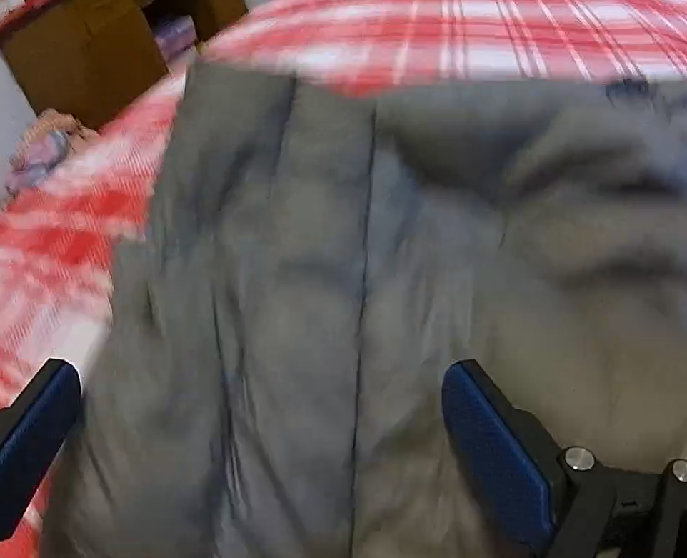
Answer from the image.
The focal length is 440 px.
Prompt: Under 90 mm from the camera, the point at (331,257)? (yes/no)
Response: no

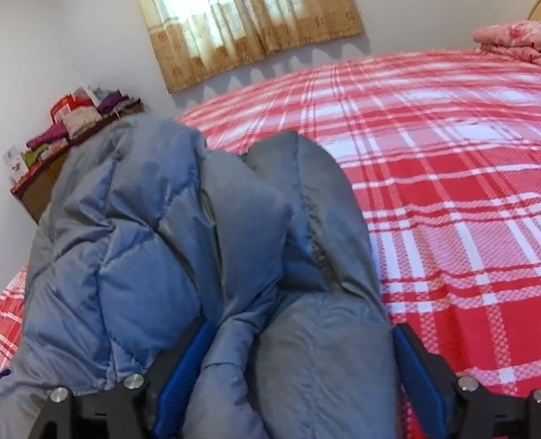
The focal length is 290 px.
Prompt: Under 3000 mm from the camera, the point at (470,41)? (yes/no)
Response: yes

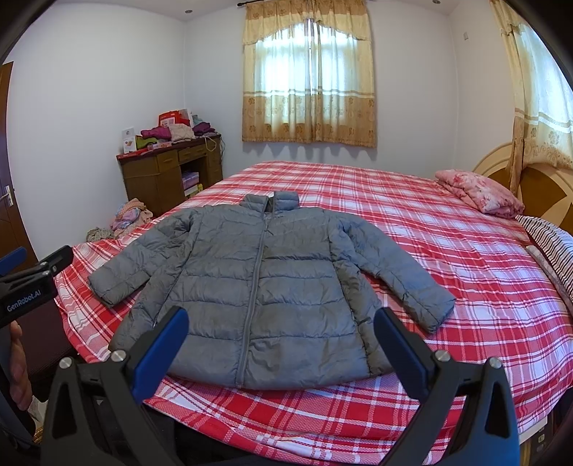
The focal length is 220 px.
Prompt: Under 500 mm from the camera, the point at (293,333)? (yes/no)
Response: yes

